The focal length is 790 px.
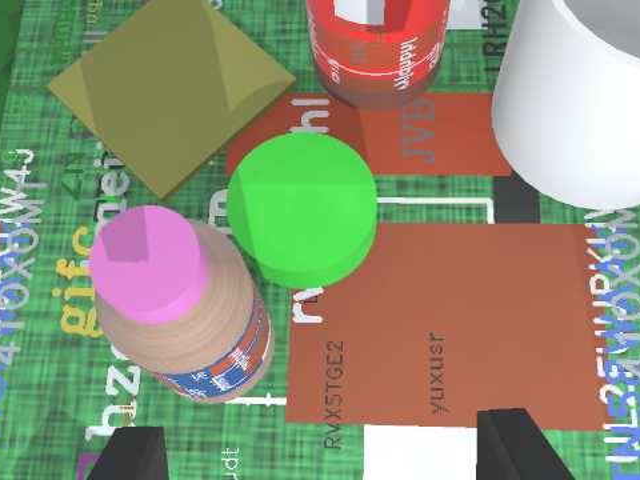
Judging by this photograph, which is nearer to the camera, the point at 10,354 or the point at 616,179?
the point at 616,179

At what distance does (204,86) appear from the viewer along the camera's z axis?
339mm

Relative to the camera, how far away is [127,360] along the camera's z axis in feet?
0.998

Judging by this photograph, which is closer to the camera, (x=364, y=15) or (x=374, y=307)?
(x=364, y=15)

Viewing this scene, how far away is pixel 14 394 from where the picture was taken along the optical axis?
30.2 cm

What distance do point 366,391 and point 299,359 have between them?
0.028 m

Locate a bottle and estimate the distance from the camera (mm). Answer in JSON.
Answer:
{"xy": [180, 304], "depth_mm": 210}

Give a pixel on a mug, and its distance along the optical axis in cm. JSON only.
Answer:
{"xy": [612, 100], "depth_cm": 24.4}

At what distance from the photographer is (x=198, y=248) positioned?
210mm

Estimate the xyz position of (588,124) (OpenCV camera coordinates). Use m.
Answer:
(0.088, -0.038, 0.261)

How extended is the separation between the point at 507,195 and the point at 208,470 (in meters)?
0.157

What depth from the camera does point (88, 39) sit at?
1.168 feet

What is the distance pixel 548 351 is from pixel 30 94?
24.3cm

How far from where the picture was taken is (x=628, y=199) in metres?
0.305

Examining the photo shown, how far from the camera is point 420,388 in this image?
0.294 meters

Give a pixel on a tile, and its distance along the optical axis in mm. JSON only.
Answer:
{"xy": [171, 90], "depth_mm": 339}

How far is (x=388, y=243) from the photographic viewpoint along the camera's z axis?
1.031 feet

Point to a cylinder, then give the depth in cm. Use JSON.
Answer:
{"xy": [303, 210], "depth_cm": 29.8}

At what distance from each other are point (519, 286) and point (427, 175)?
58 millimetres

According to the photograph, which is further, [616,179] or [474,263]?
[474,263]

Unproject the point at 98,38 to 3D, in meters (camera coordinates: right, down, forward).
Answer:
(-0.100, -0.091, 0.356)
